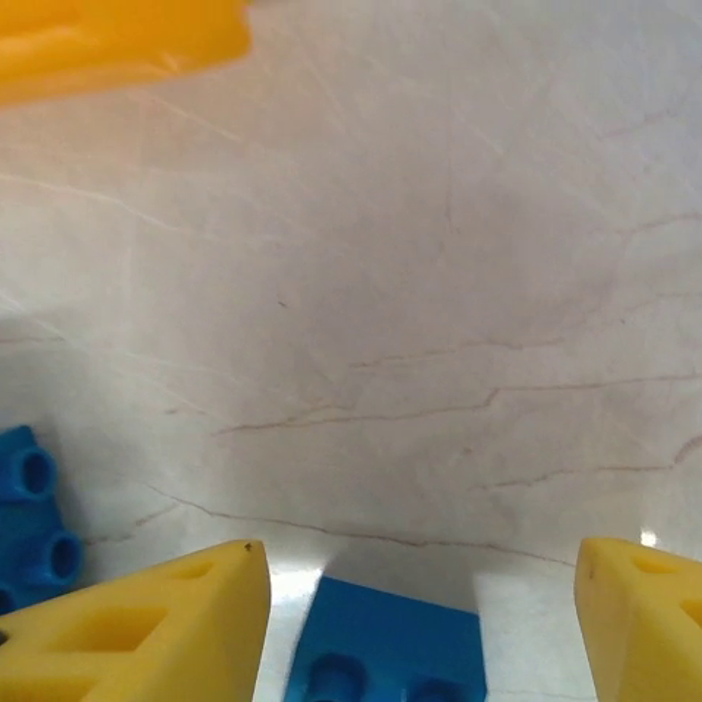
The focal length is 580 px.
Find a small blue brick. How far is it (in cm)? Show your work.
Pixel: (370, 644)
Endpoints: (300, 639), (480, 639)
Size in pixels = 480 - 300 = 180 px
Real size: about 3.2 cm
Distance = focal length * real size / size in pixels = 580 * 3.2 / 180 = 10.3 cm
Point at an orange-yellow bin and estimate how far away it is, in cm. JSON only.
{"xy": [16, 50], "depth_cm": 9.1}
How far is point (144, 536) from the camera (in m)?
0.11
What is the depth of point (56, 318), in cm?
10.1
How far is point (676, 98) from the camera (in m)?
0.09
